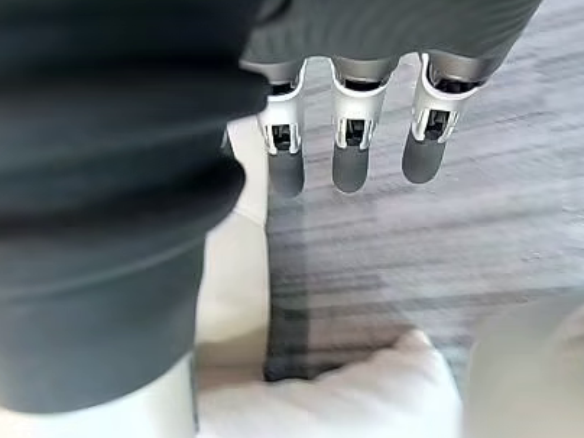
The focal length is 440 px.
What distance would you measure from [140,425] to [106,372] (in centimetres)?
1.7

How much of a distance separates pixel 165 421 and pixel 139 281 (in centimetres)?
3.5

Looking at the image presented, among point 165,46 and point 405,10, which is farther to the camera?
point 405,10

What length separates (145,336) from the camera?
7.3 centimetres

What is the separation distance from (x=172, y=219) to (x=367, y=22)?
0.049m

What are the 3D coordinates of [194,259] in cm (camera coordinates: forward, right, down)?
(7.6, -1.6, 0.7)

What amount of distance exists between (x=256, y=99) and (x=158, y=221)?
23mm

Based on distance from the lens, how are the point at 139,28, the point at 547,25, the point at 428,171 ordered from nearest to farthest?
the point at 139,28 → the point at 428,171 → the point at 547,25

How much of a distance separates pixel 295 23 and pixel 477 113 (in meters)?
0.528

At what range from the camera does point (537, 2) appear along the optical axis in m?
0.080

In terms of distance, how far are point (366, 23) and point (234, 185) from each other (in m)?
0.038

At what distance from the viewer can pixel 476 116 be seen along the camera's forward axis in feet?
1.770

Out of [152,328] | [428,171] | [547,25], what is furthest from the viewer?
[547,25]

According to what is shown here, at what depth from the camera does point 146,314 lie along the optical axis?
7.2 cm

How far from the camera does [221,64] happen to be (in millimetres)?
61

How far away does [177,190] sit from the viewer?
6.5 centimetres

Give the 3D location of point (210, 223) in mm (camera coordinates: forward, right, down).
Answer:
(70, -13, 1)

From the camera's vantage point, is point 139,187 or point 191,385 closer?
point 139,187

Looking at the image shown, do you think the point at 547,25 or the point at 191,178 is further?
the point at 547,25

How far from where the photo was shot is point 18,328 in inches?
2.56

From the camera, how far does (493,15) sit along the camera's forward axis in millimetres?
80

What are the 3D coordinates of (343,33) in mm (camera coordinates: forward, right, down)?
(81, 10, -34)

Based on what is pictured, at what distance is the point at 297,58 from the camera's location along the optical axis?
0.294ft
